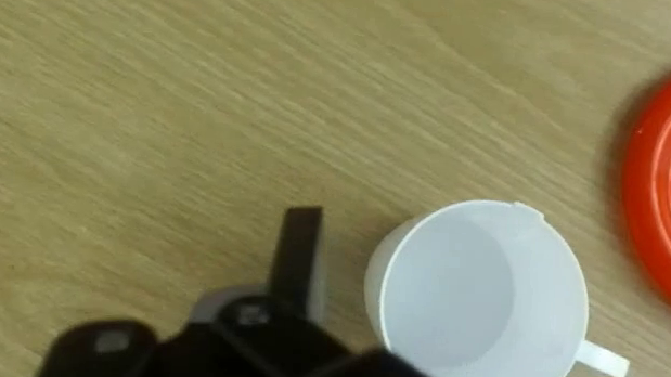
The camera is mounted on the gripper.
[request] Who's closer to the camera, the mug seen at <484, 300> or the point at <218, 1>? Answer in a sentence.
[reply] Comparing the mug seen at <484, 300> and the point at <218, 1>, the smaller distance from the camera belongs to the mug seen at <484, 300>.
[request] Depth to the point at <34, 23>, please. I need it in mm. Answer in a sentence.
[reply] In camera coordinates, the point at <34, 23> has a depth of 343 mm.
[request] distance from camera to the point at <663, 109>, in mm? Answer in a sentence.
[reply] The distance from the camera to the point at <663, 109> comes out to 353 mm.
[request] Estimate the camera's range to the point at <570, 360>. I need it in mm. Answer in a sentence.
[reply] The point at <570, 360> appears at a camera distance of 272 mm.
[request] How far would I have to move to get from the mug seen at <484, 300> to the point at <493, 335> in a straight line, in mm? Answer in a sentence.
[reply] The estimated distance from the point at <493, 335> to the mug seen at <484, 300> is 12 mm.
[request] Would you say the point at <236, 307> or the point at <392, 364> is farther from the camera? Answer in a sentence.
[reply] Of the pair the point at <236, 307> and the point at <392, 364>, the one farther out is the point at <236, 307>.
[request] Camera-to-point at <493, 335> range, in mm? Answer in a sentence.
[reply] The image puts the point at <493, 335> at a depth of 274 mm.
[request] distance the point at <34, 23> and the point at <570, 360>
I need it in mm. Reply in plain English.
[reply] Straight-line distance, the point at <34, 23> to the point at <570, 360>: 255 mm.
